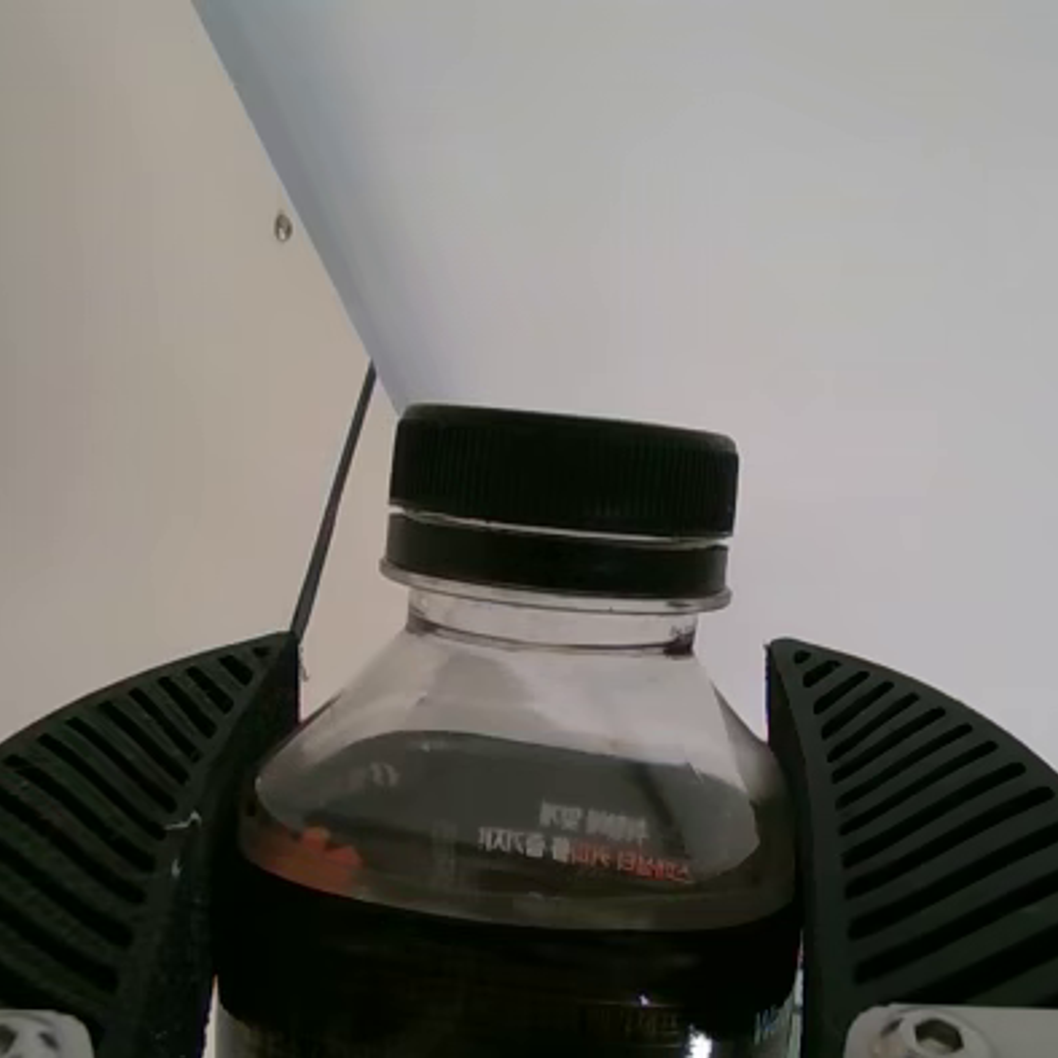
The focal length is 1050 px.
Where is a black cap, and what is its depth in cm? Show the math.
Location: (627, 503)
Edges: (553, 592), (570, 418)
Size in pixels = √((570 - 553)² + (592 - 418)²) = 175 px
Real size ≈ 1.7 cm
Depth = focal length · real size / size in pixels = 1050 · 1.7 / 175 = 10.2 cm
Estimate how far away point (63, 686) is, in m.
0.438
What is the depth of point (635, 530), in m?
0.103
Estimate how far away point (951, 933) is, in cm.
8.1
